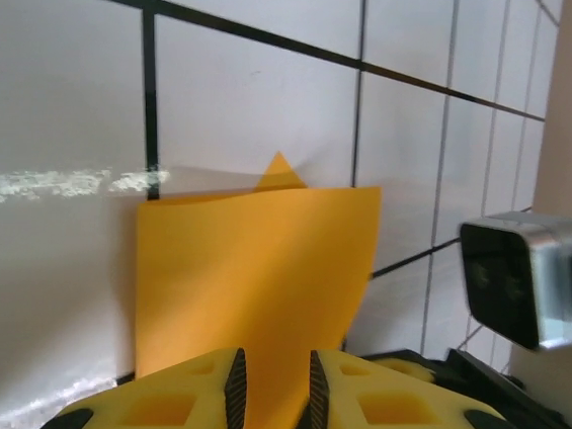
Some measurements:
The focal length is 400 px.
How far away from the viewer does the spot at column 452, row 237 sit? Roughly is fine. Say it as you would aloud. two hundred ninety millimetres
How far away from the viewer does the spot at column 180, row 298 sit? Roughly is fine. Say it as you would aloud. one hundred seventeen millimetres
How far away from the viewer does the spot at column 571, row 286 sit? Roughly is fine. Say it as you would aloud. one hundred twenty-five millimetres
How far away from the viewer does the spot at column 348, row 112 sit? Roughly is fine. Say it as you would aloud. one hundred seventy-two millimetres
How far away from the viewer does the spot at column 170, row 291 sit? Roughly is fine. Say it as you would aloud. one hundred fourteen millimetres
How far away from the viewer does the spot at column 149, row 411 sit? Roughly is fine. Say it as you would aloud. sixty-eight millimetres
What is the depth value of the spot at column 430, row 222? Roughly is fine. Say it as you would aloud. two hundred fifty-seven millimetres
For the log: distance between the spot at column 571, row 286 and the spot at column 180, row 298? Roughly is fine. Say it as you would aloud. one hundred twenty millimetres
